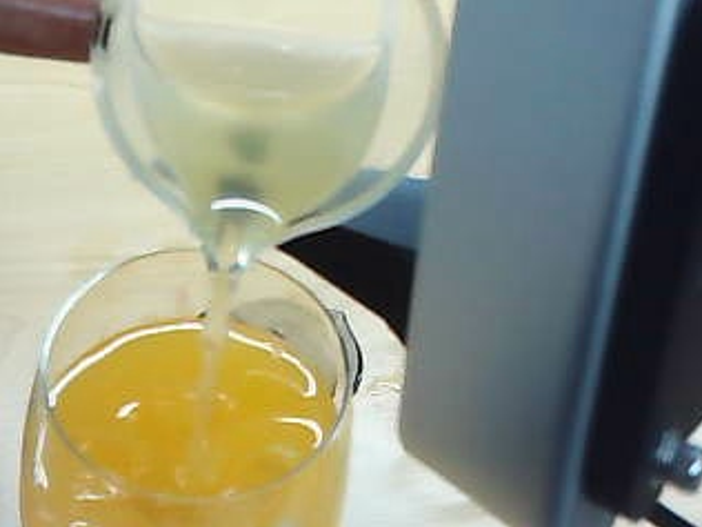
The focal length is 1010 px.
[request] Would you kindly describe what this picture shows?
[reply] A pale yellow liquid is being poured from a clear spouted vessel into a glass of orange-yellow liquid, with a grey and black device on the right.
[request] How much distance lies between the point at (192, 138) and the point at (407, 434), point to point (meters)? Reply in plain English.
[reply] My estimate is 0.076 m.
[request] Using depth, how far is the point at (174, 430) from the goblet located at (189, 479) (meters)? Reply in plain English.
[reply] Around 0.013 m, point to point.
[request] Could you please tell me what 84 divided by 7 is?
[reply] 84 divided by 7 is 12.
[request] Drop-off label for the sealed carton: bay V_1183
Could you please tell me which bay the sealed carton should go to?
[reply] The sealed carton should go to bay V_1183.
[request] From this vantage point, how far off is the goblet located at (189, 479) (meters)? Reply in plain English.
[reply] Looks like 0.221 m.
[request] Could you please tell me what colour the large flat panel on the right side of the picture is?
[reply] Grey
[request] Is the point at (518, 272) further back in the scene than the point at (192, 138)? Answer yes or no.
[reply] No.
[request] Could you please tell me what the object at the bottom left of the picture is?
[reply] It is a clear drinking glass containing an orange-yellow liquid.
